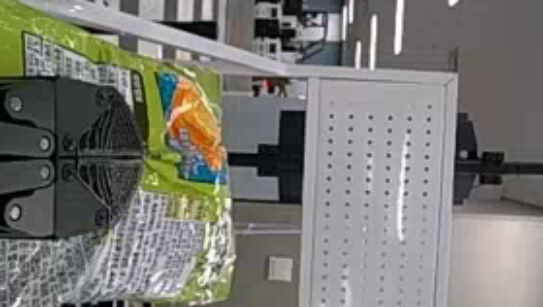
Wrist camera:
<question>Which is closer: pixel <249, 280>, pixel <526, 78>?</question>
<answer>The closer one is pixel <249, 280>.</answer>
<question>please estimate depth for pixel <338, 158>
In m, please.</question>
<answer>0.54 metres from the camera.</answer>
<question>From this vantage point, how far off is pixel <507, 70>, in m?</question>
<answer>Pixel <507, 70> sits about 3.03 metres away.</answer>
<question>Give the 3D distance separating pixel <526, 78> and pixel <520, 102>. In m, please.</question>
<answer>The distance is about 0.16 metres.</answer>
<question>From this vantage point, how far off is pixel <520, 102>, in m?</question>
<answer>Depth: 2.83 metres.</answer>
